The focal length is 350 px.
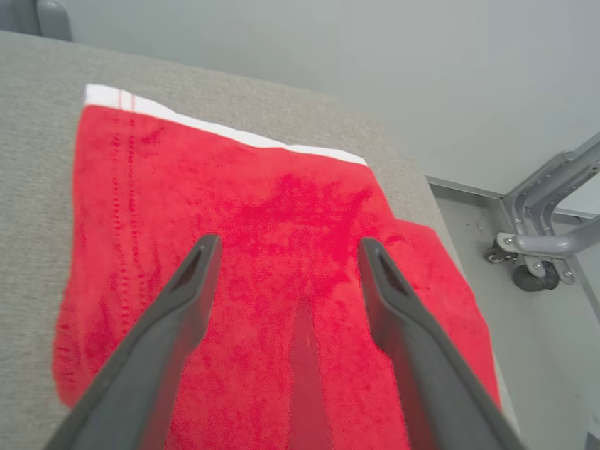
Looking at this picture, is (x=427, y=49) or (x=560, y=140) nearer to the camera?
(x=427, y=49)

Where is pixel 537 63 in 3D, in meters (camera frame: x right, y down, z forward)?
(0.420, -0.287, 0.615)

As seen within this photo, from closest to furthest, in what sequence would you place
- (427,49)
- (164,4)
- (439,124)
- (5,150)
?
(5,150) < (164,4) < (427,49) < (439,124)

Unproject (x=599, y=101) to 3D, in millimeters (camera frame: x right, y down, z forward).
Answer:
(604, -250, 695)

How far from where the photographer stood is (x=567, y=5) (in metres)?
0.536

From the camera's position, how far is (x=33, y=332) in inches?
5.76

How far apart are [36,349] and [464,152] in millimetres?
832

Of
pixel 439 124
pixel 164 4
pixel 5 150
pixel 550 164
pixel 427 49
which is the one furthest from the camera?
pixel 550 164

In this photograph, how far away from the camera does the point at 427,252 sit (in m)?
0.254

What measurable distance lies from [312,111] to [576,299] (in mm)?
879

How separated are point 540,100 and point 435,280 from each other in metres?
0.650

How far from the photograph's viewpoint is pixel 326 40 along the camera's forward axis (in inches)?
21.70

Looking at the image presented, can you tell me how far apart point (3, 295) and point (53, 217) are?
0.047 meters

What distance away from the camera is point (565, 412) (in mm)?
662

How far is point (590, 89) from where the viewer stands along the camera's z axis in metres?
0.673

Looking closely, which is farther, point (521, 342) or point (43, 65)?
point (521, 342)

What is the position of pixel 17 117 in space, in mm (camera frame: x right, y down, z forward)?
(-180, -68, 210)

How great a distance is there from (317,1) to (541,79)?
17.68 inches

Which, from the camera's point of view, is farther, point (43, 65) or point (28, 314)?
point (43, 65)

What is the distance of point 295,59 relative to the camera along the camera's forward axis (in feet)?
1.875

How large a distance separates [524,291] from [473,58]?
1.847 feet

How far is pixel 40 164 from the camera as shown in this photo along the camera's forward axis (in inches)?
7.68

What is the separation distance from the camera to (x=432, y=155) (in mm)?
784
